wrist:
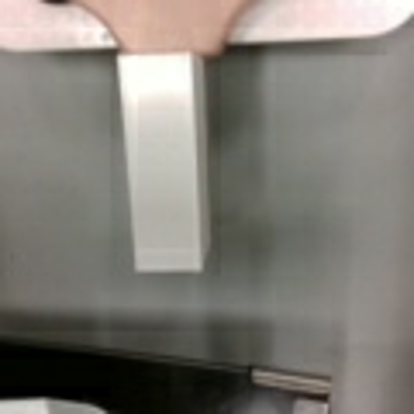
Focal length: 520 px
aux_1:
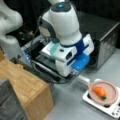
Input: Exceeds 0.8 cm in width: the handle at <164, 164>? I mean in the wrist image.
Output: Yes
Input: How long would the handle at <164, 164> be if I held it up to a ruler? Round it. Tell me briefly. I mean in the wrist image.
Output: About 6 cm, I think.
